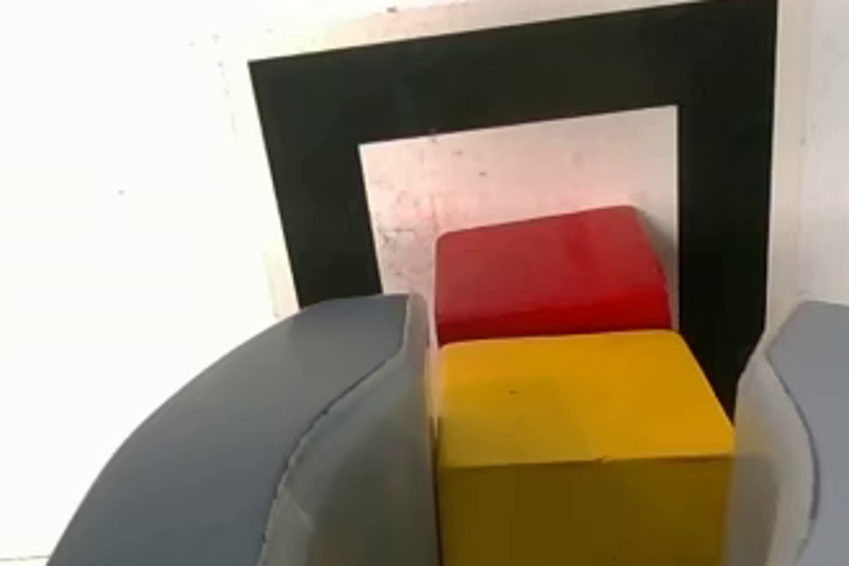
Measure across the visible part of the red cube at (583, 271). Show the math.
Actual size ≈ 4.0 cm
Edges: (435, 281), (664, 266)
Apparent size = √((664 − 435)² + (281 − 266)²) = 229 px
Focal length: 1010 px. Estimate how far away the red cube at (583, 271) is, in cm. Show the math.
Depth = focal length × actual size / apparent size = 1010 × 4.0 / 229 = 17.6 cm
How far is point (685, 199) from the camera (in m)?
0.20
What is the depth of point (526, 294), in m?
0.17
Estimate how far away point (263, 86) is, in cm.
19.0
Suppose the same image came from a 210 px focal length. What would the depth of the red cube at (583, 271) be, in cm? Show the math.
Depth = focal length × actual size / apparent size = 210 × 4.0 / 229 = 3.7 cm
